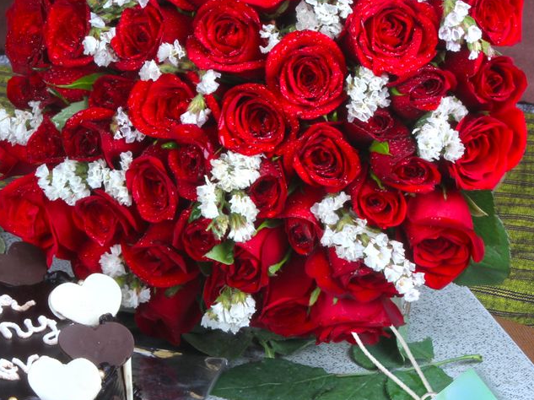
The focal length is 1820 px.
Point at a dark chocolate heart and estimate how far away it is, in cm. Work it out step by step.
Pixel: (98, 343)
Edges: (58, 339), (134, 346)
Apparent size = √((134 − 58)² + (346 − 339)²) = 76 px
Physical size ≈ 4.2 cm
Distance from the camera = focal length × physical size ÷ apparent size = 1820 × 4.2 ÷ 76 = 100.6 cm
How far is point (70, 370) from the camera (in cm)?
95.7
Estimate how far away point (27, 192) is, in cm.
108.0
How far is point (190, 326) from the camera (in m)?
1.089
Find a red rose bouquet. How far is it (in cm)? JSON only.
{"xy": [258, 82], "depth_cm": 100.9}
